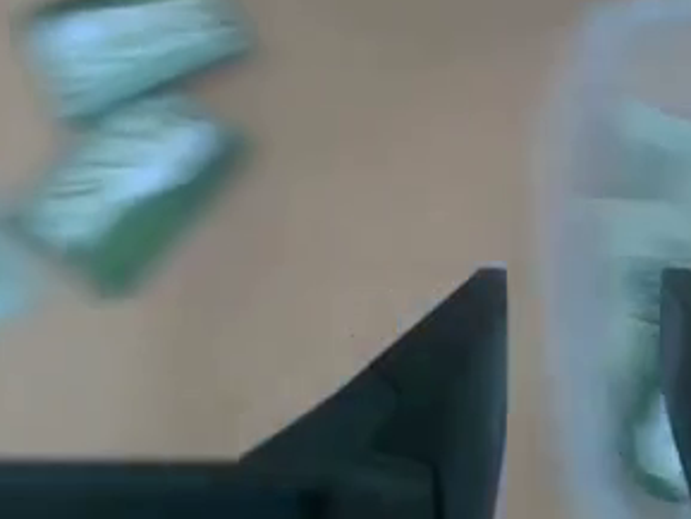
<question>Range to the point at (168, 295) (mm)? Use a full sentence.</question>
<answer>The estimated depth of the point at (168, 295) from the camera is 207 mm.</answer>
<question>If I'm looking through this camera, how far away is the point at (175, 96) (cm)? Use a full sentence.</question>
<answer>The z-distance from the camera to the point at (175, 96) is 22.1 cm.</answer>
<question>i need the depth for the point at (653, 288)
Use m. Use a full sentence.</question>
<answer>Relative to the camera, the point at (653, 288) sits at a depth of 0.194 m.</answer>
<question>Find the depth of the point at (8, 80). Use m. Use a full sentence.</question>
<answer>Measured from the camera, the point at (8, 80) is 0.228 m away.</answer>
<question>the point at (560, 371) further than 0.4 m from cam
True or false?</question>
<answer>False</answer>
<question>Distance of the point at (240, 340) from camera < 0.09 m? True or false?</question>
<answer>False</answer>
